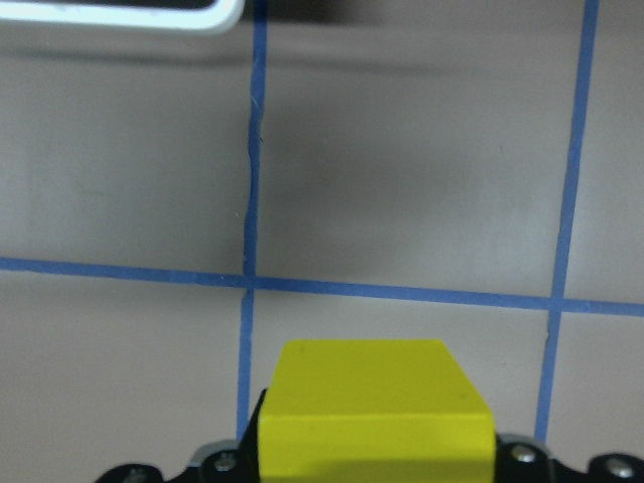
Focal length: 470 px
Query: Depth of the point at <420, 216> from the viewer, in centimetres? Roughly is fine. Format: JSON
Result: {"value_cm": 36}
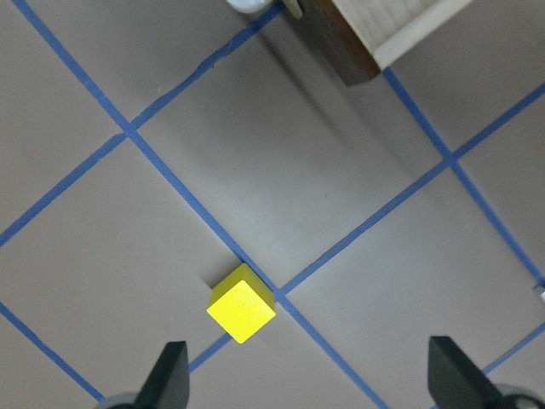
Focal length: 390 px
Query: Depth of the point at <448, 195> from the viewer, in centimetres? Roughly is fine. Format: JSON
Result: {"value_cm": 43}
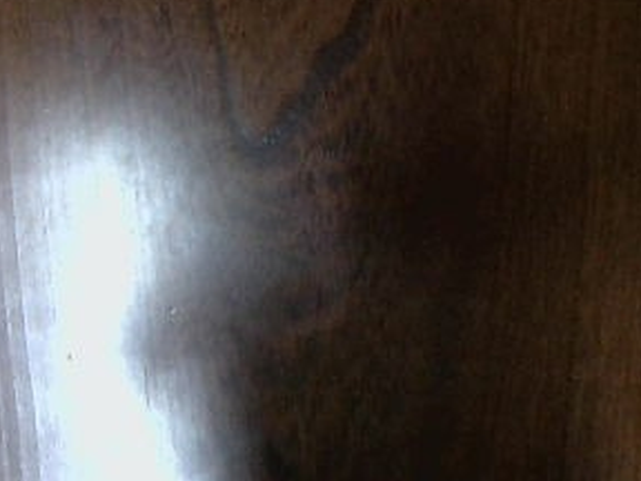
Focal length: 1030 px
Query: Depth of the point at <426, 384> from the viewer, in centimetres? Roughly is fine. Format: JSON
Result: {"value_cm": 30}
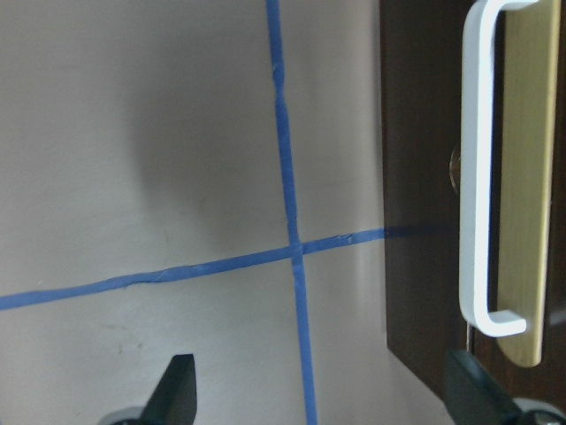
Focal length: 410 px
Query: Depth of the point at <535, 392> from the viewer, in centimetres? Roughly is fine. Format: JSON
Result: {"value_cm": 23}
